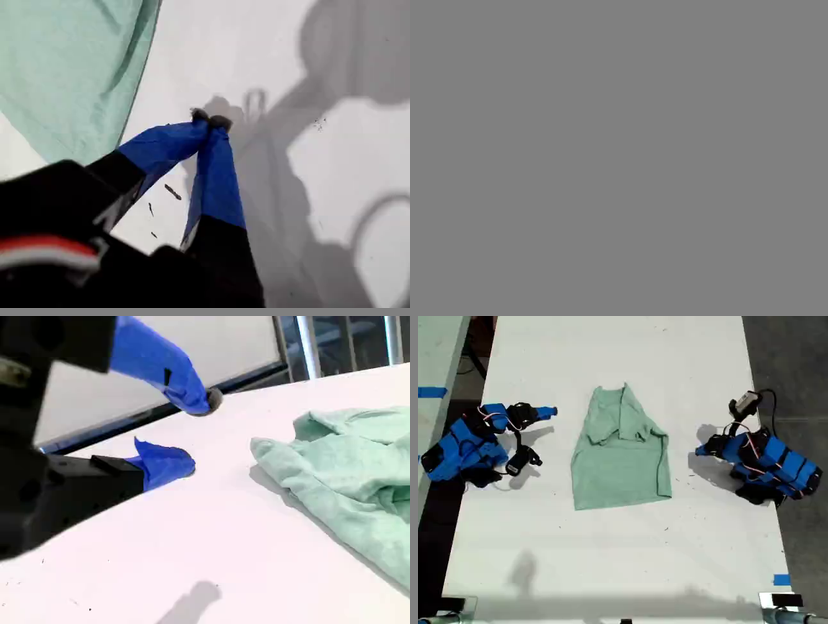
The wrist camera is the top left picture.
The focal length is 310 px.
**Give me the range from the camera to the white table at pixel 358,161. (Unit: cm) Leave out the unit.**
14.4

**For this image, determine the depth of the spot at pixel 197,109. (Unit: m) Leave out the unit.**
0.188

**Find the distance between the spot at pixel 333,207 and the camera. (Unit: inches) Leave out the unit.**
6.1

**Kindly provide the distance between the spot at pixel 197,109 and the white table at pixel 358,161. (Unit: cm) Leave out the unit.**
9.1

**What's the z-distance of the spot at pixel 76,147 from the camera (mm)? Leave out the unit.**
267

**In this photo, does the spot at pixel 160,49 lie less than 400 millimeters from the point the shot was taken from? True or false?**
True.

